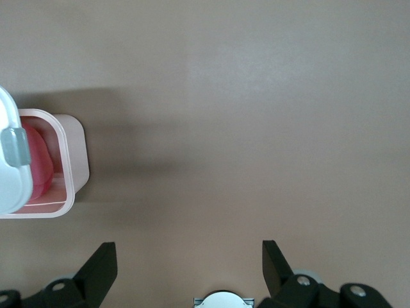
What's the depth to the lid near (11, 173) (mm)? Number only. 419
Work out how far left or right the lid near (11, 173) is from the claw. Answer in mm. left by 321
